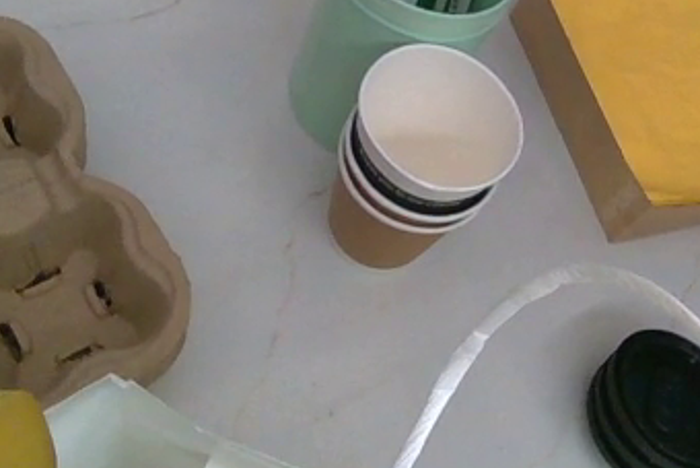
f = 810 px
The green holder at (x=400, y=40) lies to the gripper's left.
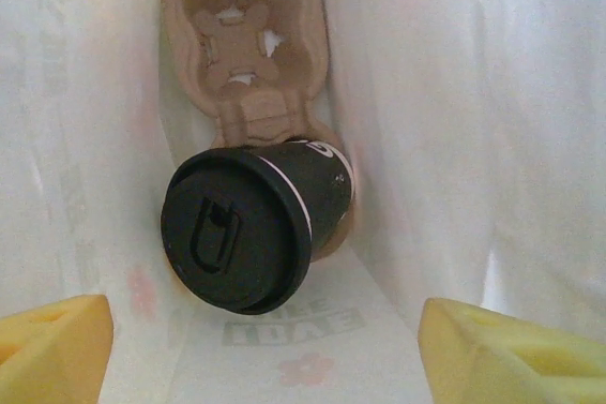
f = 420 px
The brown pulp cup carrier at (x=244, y=43) lies to the gripper's left.
